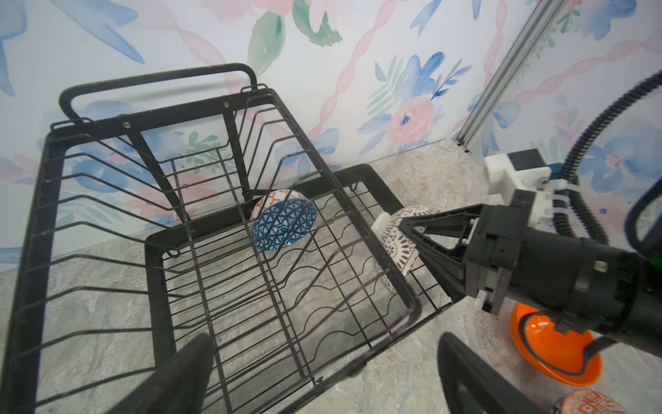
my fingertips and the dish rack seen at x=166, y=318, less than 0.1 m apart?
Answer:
No
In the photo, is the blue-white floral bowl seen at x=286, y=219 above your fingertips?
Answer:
Yes
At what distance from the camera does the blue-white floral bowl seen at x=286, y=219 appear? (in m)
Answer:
Around 0.357 m
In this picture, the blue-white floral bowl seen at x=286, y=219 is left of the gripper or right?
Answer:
Left
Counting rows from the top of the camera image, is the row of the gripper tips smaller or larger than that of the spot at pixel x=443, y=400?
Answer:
Smaller
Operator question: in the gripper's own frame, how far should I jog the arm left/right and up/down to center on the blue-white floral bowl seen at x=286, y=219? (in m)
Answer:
Left by 0.057 m and down by 0.081 m
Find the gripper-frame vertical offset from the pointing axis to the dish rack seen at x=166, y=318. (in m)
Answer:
Down by 0.172 m
